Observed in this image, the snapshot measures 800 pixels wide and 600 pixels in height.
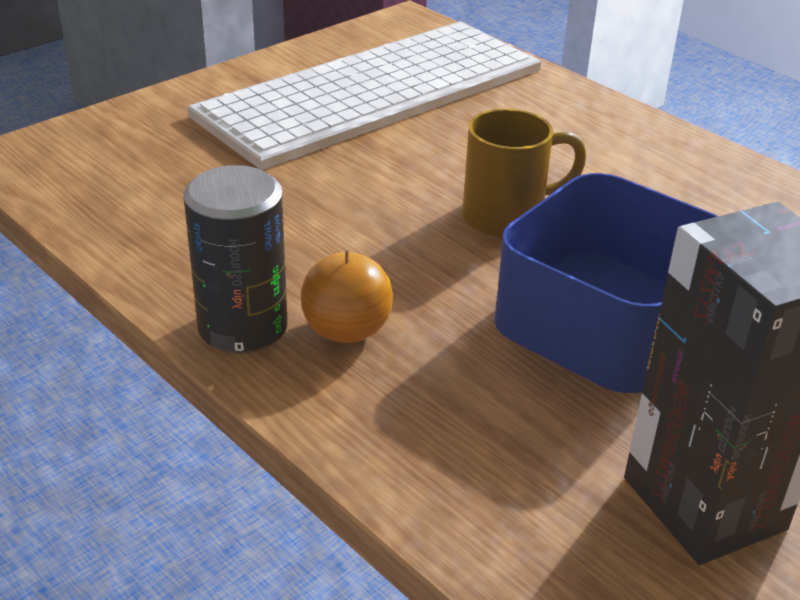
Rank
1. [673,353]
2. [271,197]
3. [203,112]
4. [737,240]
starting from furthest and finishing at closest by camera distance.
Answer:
1. [203,112]
2. [271,197]
3. [673,353]
4. [737,240]

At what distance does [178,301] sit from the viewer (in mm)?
831

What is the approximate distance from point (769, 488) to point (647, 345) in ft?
0.470

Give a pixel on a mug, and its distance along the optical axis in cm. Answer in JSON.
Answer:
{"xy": [511, 170], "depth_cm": 87.6}

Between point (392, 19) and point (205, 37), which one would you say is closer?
point (392, 19)

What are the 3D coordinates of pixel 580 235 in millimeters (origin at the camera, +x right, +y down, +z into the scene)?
(147, -52, 883)

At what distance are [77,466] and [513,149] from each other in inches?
51.26

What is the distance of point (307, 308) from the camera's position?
77.2 cm

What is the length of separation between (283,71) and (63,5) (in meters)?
1.913

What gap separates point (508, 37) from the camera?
3.441 metres

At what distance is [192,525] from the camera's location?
5.940ft

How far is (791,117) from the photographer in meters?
3.055

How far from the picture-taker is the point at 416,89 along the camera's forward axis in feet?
3.588

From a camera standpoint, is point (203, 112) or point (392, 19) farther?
point (392, 19)

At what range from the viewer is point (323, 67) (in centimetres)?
112.8

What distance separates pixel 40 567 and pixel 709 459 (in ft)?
4.572

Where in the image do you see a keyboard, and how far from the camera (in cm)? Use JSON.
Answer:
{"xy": [359, 93], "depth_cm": 108.4}

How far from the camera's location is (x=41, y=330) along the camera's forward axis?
2.208 m

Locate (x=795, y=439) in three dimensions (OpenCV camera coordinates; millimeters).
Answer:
(220, 78, 605)
